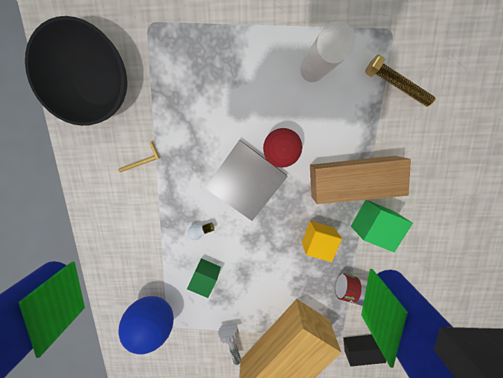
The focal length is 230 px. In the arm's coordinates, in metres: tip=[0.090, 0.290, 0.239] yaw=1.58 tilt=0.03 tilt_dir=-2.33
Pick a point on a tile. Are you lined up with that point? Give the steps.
Tile: at (246, 180)
Spot straight below the gripper: (248, 175)
Error right in the image: about -0.003 m
Error up in the image: about -0.007 m
Image right, in the arm's axes = (cos(yaw), sin(yaw)) = (cos(1.58), sin(1.58)) = (-0.009, 1.000)
Image up, in the arm's axes = (-sin(yaw), cos(yaw)) = (-1.000, -0.009)
Move = error right * image right + error up * image up = -0.003 * (-0.009, 1.000) + (-0.007) * (-1.000, -0.009) = (0.007, -0.003) m
Goal = tip + move = (0.090, 0.290) + (0.007, -0.003) = (0.097, 0.287) m
Length of the move = sqrt(0.007^2 + (-0.003)^2) = 0.008 m
Lined up (within 0.02 m)? 0.008 < 0.02, so yes
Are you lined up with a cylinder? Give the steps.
Cylinder: at (327, 51)
Spot straight below the gripper: (248, 175)
Error right in the image: about 0.062 m
Error up in the image: about 0.113 m
Image right, in the arm's axes = (cos(yaw), sin(yaw)) = (cos(1.58), sin(1.58)) = (-0.009, 1.000)
Image up, in the arm's axes = (-sin(yaw), cos(yaw)) = (-1.000, -0.009)
Move = error right * image right + error up * image up = 0.062 * (-0.009, 1.000) + 0.113 * (-1.000, -0.009) = (-0.114, 0.061) m
Goal = tip + move = (0.090, 0.290) + (-0.114, 0.061) = (-0.024, 0.351) m
Length of the move = sqrt((-0.114)^2 + 0.061^2) = 0.129 m
Lined up (within 0.02 m)? 0.129 >= 0.02, so no
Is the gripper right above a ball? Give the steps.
Ball: at (282, 148)
Spot straight below the gripper: (248, 175)
Error right in the image: about 0.035 m
Error up in the image: about 0.036 m
Image right, in the arm's axes = (cos(yaw), sin(yaw)) = (cos(1.58), sin(1.58)) = (-0.009, 1.000)
Image up, in the arm's axes = (-sin(yaw), cos(yaw)) = (-1.000, -0.009)
Move = error right * image right + error up * image up = 0.035 * (-0.009, 1.000) + 0.036 * (-1.000, -0.009) = (-0.036, 0.035) m
Goal = tip + move = (0.090, 0.290) + (-0.036, 0.035) = (0.054, 0.325) m
Length of the move = sqrt((-0.036)^2 + 0.035^2) = 0.050 m
Lined up (within 0.02 m)? 0.050 >= 0.02, so no
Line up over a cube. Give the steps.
Cube: at (321, 241)
Spot straight below the gripper: (248, 175)
Error right in the image: about 0.087 m
Error up in the image: about -0.071 m
Image right, in the arm's axes = (cos(yaw), sin(yaw)) = (cos(1.58), sin(1.58)) = (-0.009, 1.000)
Image up, in the arm's axes = (-sin(yaw), cos(yaw)) = (-1.000, -0.009)
Move = error right * image right + error up * image up = 0.087 * (-0.009, 1.000) + (-0.071) * (-1.000, -0.009) = (0.070, 0.088) m
Goal = tip + move = (0.090, 0.290) + (0.070, 0.088) = (0.160, 0.378) m
Length of the move = sqrt(0.070^2 + 0.088^2) = 0.112 m
Lined up before the move (within 0.02 m)? 0.112 >= 0.02, so no
